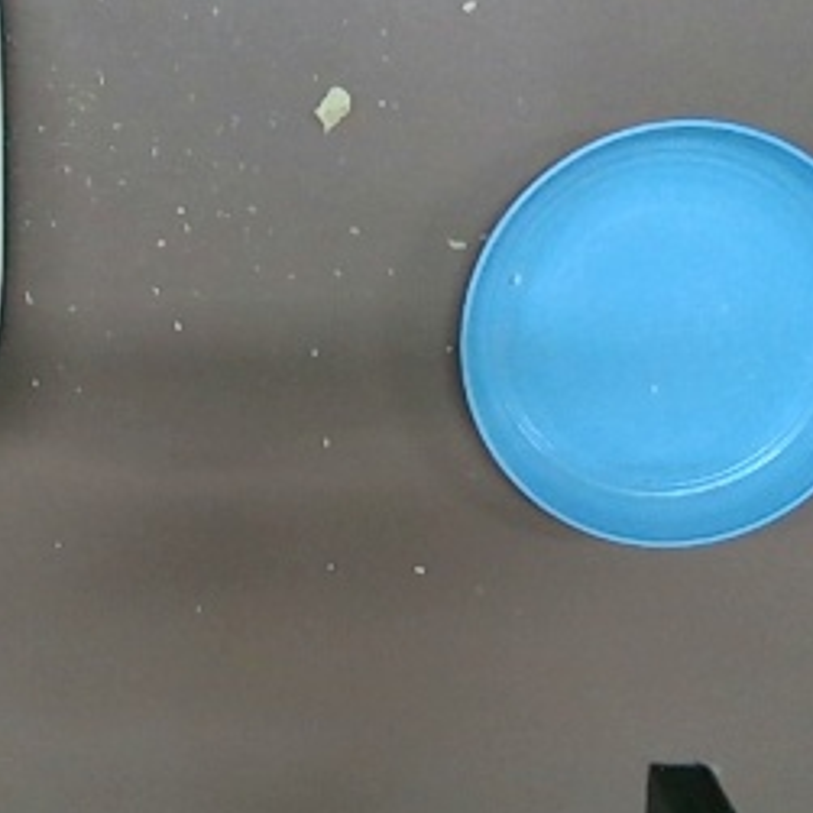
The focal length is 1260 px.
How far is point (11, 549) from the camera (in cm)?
60.6
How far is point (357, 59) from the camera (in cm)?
56.1
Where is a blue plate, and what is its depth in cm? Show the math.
Position in the image: (678, 344)
Opposite edges: (676, 124), (676, 545)
Apparent span = 545 - 124 = 421 px
Physical span ~ 19.7 cm
Depth = focal length * physical span / apparent span = 1260 * 19.7 / 421 = 59.0 cm
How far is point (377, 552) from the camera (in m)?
0.609
